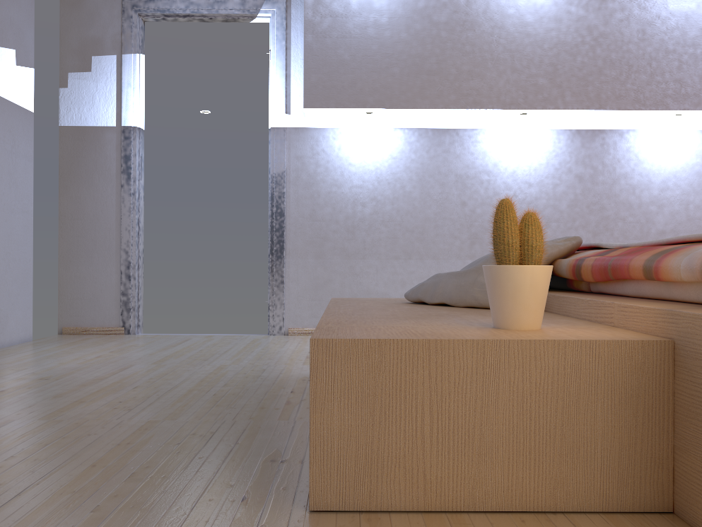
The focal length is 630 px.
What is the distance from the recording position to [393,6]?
147 inches

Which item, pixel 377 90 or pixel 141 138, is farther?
pixel 141 138

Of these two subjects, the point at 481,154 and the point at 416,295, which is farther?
the point at 481,154

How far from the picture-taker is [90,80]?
394 centimetres

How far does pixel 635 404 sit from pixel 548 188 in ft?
9.95

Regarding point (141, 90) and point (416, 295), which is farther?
point (141, 90)

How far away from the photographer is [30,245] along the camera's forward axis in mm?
3562

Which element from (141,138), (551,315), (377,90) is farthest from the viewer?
(141,138)

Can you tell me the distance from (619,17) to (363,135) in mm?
1673

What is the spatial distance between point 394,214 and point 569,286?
6.67 ft

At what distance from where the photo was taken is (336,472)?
3.61ft

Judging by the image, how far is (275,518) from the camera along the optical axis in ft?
3.52

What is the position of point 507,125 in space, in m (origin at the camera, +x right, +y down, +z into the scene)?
(0.99, -0.87, 3.95)

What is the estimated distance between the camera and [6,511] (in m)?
1.10

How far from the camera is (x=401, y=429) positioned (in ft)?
3.62

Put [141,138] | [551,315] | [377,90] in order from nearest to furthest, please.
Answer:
[551,315]
[377,90]
[141,138]

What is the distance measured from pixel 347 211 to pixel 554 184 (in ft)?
4.32

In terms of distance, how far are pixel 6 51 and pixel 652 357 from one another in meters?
3.47

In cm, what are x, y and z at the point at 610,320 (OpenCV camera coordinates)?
(57, 13, 137)

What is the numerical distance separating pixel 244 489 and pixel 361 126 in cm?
304

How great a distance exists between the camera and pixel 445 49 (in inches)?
147

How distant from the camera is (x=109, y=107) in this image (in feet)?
12.9

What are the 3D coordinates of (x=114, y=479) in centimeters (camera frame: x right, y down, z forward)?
(-48, 44, 126)
